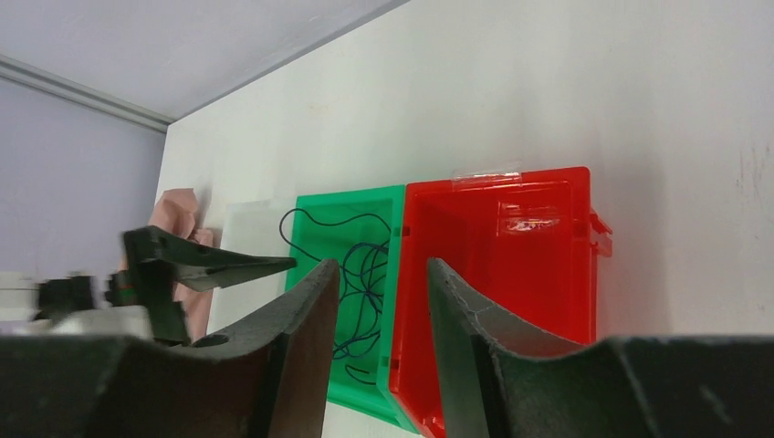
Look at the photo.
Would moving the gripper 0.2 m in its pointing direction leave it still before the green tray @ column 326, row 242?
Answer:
no
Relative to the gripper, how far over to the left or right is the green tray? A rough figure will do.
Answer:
0.05 m to the left
